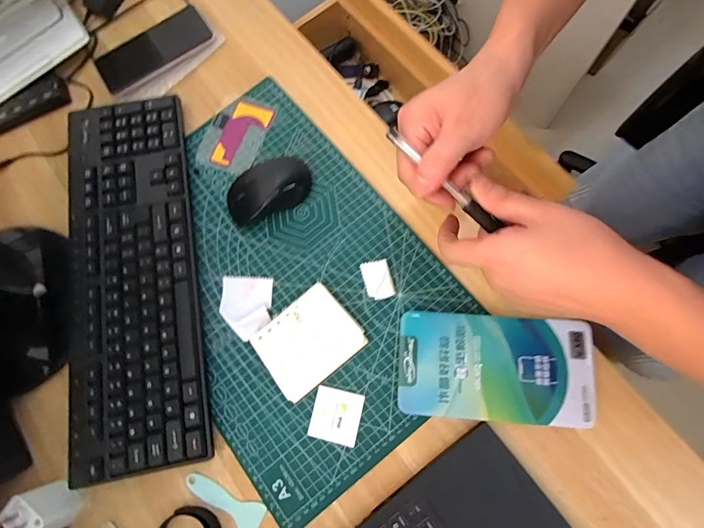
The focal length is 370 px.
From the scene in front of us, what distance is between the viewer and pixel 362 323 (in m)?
0.404

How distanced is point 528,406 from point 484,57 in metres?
0.306

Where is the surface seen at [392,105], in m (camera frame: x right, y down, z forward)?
(0.060, -0.236, 0.552)

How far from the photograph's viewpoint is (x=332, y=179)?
0.451 metres

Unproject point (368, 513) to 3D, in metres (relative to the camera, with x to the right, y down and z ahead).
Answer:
(0.015, 0.240, 0.356)

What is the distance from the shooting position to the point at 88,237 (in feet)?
1.404

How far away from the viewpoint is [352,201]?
441 mm

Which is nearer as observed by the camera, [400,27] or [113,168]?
[113,168]

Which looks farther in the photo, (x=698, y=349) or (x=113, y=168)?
(x=113, y=168)

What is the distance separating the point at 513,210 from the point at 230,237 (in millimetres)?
318

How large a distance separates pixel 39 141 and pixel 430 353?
57.7cm

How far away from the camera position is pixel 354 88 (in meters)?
0.597

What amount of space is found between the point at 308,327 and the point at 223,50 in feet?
1.333

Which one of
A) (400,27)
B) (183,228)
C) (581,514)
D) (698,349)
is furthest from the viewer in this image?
(400,27)

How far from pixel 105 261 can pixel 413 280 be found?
1.141 ft

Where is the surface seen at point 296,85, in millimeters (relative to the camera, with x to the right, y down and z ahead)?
(-74, -240, 498)

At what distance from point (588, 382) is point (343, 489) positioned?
26.1 cm

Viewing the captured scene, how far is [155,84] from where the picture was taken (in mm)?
498

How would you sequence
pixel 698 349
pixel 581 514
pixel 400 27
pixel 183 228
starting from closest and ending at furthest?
pixel 698 349, pixel 581 514, pixel 183 228, pixel 400 27

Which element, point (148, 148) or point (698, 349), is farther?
point (148, 148)

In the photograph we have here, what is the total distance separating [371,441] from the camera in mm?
376

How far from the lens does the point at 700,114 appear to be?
0.440 meters

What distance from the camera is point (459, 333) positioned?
37.4cm
